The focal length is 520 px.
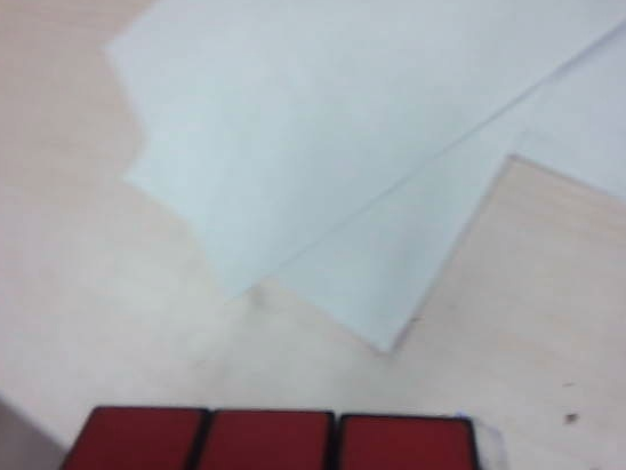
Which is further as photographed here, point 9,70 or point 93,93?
point 9,70

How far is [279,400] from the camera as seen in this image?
0.934 feet

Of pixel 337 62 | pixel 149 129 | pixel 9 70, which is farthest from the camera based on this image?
pixel 9 70

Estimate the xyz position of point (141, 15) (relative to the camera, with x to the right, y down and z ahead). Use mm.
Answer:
(-118, -151, 372)

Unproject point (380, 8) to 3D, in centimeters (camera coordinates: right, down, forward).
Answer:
(3.9, -12.9, 29.9)

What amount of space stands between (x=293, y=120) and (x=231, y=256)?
88 millimetres

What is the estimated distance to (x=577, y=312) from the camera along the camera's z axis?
0.770 feet

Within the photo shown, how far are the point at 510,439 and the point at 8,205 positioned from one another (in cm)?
36.7

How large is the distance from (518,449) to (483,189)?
0.13 m

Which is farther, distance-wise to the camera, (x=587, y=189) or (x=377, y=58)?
(x=377, y=58)

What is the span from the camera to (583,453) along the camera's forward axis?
22.5 cm

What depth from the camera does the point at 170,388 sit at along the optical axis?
313mm

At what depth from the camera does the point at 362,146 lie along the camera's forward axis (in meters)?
0.29

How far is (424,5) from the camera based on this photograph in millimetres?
288

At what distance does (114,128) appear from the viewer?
36.4 centimetres

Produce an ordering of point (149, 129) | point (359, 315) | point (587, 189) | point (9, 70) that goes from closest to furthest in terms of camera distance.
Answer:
point (587, 189)
point (359, 315)
point (149, 129)
point (9, 70)

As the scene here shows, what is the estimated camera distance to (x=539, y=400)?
235 mm

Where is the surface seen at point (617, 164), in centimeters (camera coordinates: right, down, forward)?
(14.2, -3.3, 23.8)

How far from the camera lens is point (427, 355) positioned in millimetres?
258

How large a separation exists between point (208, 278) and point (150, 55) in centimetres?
16.1

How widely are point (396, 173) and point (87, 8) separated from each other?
0.893 feet

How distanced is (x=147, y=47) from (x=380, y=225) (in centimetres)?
21.0
